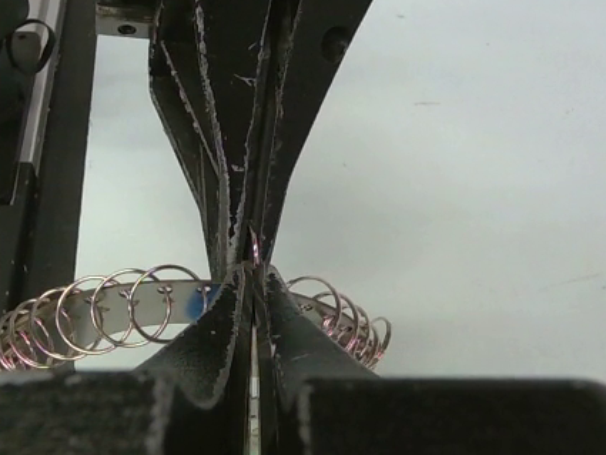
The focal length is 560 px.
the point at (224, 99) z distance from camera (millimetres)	144
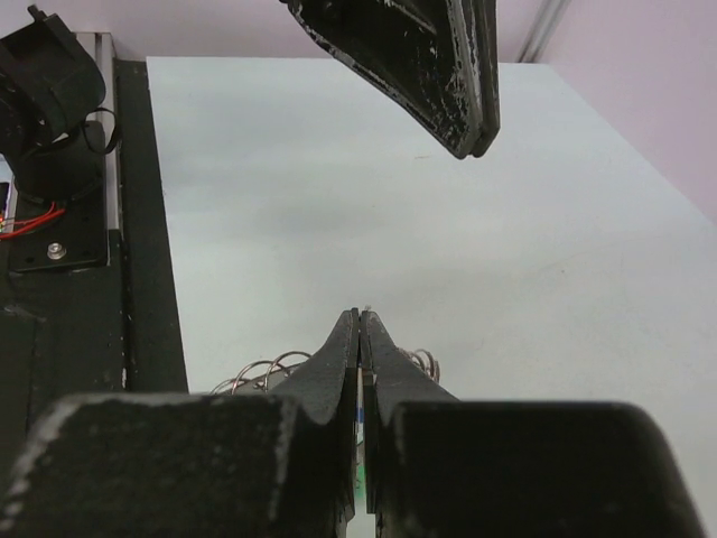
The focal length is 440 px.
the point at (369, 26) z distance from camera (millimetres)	153
